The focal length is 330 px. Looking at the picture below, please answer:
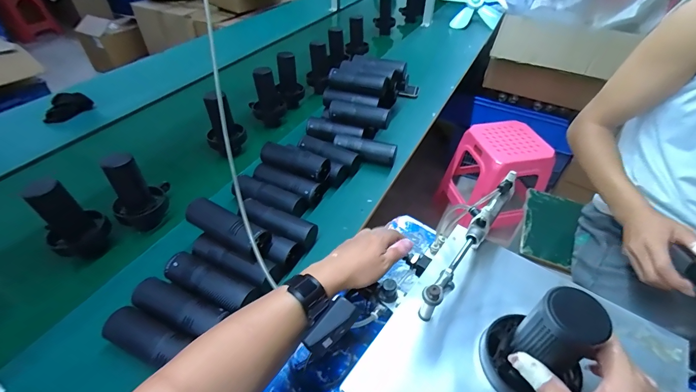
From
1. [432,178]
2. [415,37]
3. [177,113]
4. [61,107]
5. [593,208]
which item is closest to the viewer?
[593,208]

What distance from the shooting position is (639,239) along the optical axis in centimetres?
51.0

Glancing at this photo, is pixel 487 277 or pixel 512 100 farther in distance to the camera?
pixel 512 100

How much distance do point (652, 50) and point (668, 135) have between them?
0.157 m

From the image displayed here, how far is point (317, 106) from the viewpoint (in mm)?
1141

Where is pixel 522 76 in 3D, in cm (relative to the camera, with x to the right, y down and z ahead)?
(84.3, -57.8, 158.8)

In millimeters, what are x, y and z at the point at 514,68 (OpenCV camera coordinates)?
(796, -609, 1572)

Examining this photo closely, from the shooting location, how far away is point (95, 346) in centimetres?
52.4

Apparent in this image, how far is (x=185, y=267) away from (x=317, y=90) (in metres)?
0.796

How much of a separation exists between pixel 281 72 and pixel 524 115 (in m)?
1.297

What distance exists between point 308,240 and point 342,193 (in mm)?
210

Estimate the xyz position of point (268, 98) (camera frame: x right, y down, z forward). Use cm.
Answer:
(-24.0, -29.5, 99.2)

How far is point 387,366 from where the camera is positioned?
0.377 metres

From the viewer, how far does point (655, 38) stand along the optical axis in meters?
0.568

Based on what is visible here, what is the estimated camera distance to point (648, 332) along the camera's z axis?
1.325ft

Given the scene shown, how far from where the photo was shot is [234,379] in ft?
1.073

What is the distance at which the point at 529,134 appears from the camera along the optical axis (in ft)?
4.891

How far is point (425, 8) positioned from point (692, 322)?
5.425ft

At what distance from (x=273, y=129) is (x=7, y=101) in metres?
2.075

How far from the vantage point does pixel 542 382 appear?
305 mm

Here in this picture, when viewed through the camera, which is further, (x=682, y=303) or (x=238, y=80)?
(x=238, y=80)

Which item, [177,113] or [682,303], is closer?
[682,303]

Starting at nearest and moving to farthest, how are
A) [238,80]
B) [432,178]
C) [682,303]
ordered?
[682,303]
[238,80]
[432,178]
